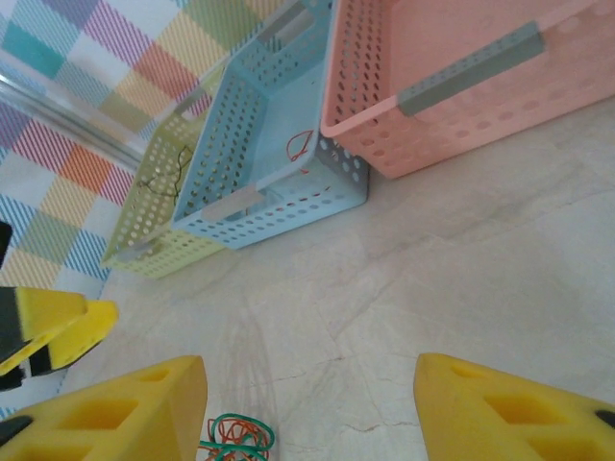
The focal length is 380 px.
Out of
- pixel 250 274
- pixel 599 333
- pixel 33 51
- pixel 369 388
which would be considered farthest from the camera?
pixel 33 51

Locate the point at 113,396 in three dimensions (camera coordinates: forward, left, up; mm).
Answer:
(71, 36, -31)

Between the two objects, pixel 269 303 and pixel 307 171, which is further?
pixel 269 303

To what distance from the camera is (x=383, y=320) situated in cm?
27.0

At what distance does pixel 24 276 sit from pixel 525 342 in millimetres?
826

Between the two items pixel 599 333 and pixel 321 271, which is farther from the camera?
pixel 321 271

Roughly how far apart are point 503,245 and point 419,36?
26.0 cm

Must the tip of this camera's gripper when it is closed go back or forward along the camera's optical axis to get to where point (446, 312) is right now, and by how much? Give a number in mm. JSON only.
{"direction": "forward", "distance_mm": 148}

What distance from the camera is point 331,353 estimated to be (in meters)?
0.290

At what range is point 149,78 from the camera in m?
0.682

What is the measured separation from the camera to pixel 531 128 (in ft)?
0.843

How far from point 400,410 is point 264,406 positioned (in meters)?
0.126

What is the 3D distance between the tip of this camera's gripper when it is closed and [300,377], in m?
0.222

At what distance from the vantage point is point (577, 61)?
20.6 centimetres

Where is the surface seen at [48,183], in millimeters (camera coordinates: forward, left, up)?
(774, 526, 99)

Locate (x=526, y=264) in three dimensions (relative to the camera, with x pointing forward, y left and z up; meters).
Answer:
(0.220, -0.131, -0.019)

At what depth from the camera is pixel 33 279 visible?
72.0 centimetres

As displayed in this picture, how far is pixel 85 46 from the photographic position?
644mm

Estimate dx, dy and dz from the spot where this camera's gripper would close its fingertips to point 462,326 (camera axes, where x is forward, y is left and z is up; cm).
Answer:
(13.7, -9.6, -2.3)

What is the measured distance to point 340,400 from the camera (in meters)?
0.265

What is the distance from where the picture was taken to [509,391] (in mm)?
70

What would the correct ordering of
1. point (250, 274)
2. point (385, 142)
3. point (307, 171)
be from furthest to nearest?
1. point (250, 274)
2. point (307, 171)
3. point (385, 142)

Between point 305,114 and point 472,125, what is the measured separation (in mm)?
266

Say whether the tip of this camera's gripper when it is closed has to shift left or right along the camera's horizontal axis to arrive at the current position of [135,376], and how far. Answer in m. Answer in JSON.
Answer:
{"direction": "left", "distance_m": 0.036}

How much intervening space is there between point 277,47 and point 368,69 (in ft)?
0.652

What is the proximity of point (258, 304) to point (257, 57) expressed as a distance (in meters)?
0.351
